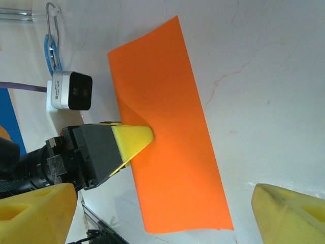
For the fingertips to be even with the paper at column 172, row 152, the arm must advance 10.7 cm.
The lateral shift required before the jaws line up with the paper at column 172, row 152 is 1.0 cm right.
